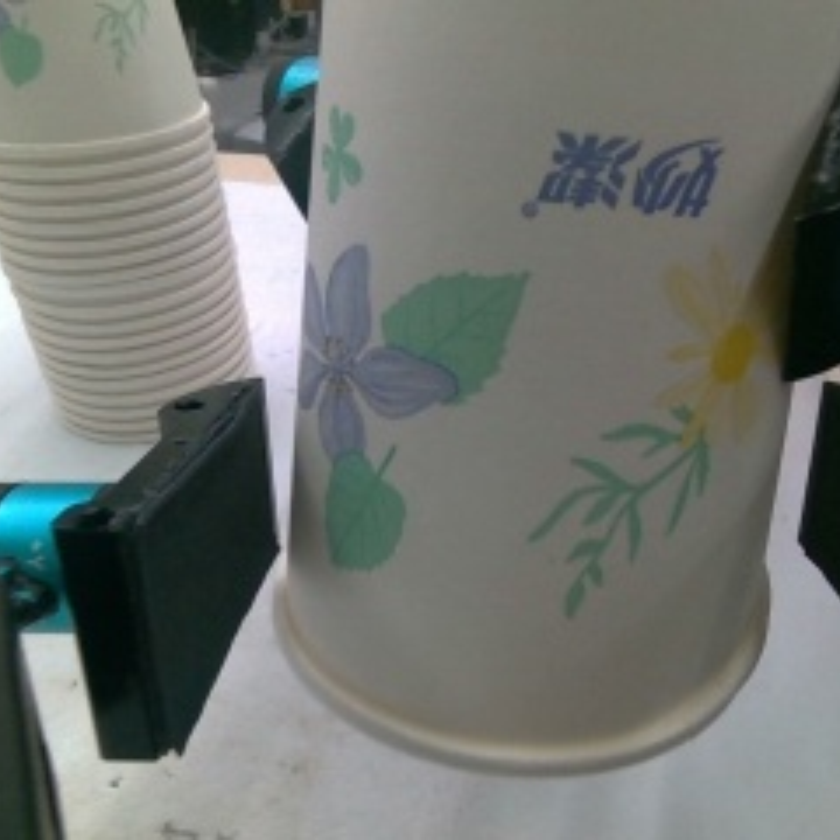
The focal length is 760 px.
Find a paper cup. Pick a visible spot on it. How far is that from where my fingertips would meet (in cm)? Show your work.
Where the fingertips would meet: at (537, 470), depth ≈ 11.4 cm
Paper cup: at (540, 393), depth ≈ 8.0 cm
Ahead = object depth − fingertip depth = 8.0 − 11.4 = -3.4 cm
Right of the fingertips ≈ -0.2 cm
Down from the fingertips ≈ -1.0 cm
Distance = √(ahead² + right² + down²) = √((-3.4)² + (-0.2)² + (-1.0)²) = 3.5 cm
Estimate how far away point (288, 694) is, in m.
0.183
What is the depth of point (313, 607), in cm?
8.6
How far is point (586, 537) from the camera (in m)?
0.086
